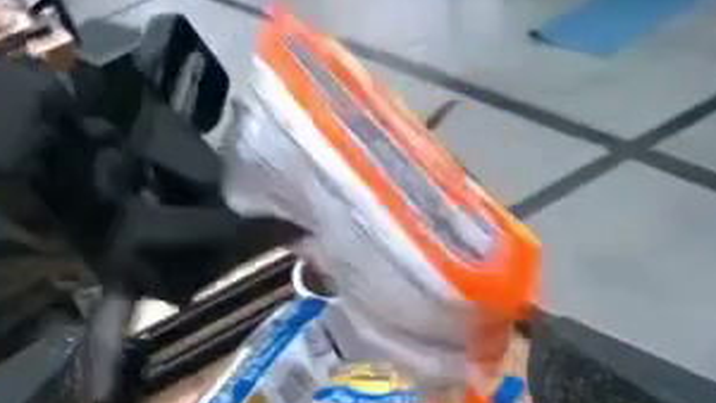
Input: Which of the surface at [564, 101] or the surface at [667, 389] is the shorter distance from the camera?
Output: surface at [667, 389]
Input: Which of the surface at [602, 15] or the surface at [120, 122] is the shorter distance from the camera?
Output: surface at [120, 122]
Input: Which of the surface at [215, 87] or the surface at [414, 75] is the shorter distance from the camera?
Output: surface at [215, 87]
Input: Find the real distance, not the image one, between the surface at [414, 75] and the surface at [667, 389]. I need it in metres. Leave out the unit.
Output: 3.12
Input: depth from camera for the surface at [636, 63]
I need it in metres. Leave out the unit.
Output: 2.86
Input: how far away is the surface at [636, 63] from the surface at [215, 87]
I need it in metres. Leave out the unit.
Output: 2.72
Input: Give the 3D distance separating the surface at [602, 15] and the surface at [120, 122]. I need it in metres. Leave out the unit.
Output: 3.17
